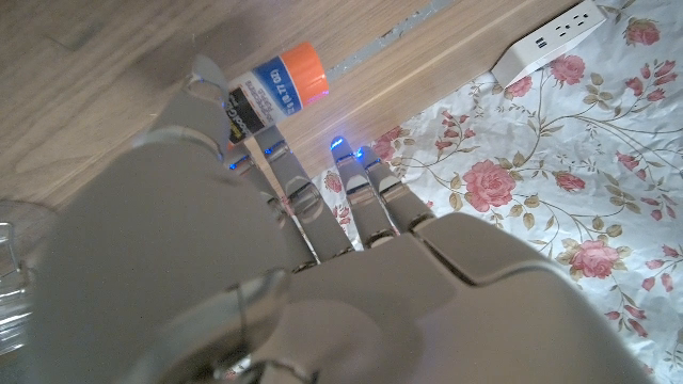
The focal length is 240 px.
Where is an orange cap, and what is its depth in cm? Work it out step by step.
Position in the image: (300, 58)
Opposite edges: (293, 79), (321, 67)
Size in the image = √((321 − 293)² + (79 − 67)²) = 30 px
True size ≈ 1.6 cm
Distance from the camera = focal length × true size / size in the image = 240 × 1.6 / 30 = 12.8 cm
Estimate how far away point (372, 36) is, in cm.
21.7
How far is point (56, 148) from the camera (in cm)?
15.9
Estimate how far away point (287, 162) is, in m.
0.132
